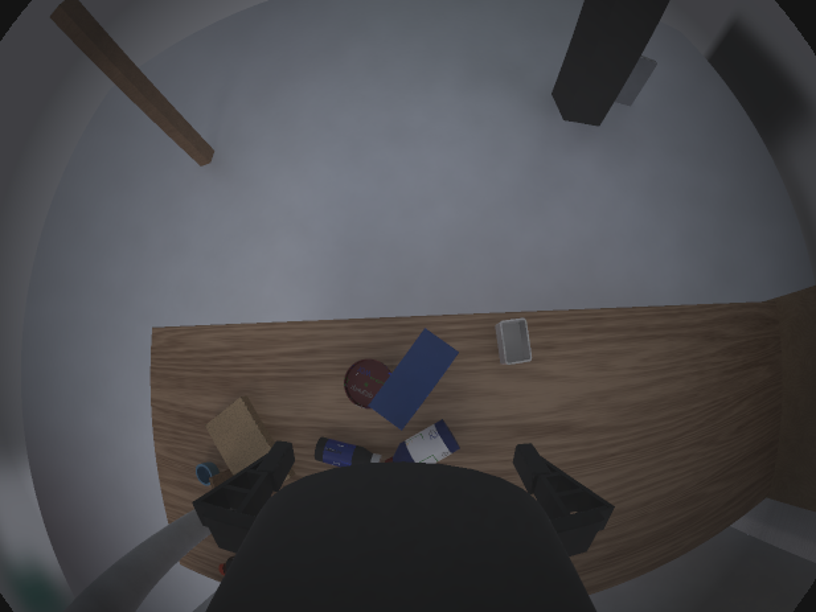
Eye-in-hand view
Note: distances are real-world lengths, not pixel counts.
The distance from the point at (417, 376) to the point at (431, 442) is 23cm.
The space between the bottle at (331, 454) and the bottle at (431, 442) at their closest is 1cm.
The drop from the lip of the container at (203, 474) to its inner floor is 3cm.
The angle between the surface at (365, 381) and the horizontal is 0 degrees.
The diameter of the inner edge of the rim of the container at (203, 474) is 4cm.
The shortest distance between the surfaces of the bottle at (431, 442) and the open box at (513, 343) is 13cm.
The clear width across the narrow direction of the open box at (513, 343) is 4cm.
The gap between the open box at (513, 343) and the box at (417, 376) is 9cm.
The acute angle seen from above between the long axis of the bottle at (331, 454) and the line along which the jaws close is 10 degrees.
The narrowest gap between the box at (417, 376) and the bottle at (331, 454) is 11cm.
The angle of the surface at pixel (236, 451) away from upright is 90 degrees.
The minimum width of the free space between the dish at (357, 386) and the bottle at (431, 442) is 7cm.
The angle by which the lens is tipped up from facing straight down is 12 degrees.
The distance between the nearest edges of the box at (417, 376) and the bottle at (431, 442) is 5cm.
